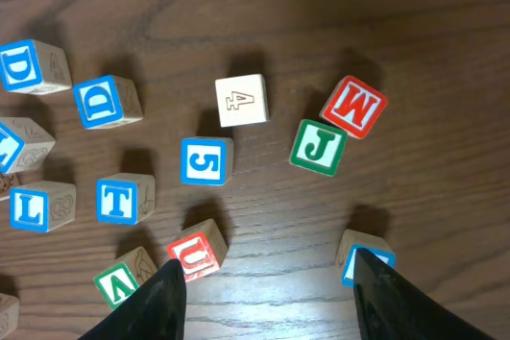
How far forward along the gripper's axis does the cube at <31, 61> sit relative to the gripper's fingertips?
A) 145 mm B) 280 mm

A) 145 mm

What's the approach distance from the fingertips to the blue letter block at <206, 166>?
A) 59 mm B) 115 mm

B) 115 mm

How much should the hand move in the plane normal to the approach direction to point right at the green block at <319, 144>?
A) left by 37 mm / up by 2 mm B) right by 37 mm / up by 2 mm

B) right by 37 mm / up by 2 mm

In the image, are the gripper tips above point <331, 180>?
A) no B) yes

A) no

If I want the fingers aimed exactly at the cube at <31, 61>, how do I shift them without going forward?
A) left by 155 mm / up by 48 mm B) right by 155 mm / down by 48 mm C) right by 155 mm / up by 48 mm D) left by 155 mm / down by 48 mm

A) left by 155 mm / up by 48 mm

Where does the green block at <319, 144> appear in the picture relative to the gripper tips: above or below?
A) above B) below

A) above

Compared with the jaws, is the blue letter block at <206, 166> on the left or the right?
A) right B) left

B) left

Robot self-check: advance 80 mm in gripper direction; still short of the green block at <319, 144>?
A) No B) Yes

B) Yes

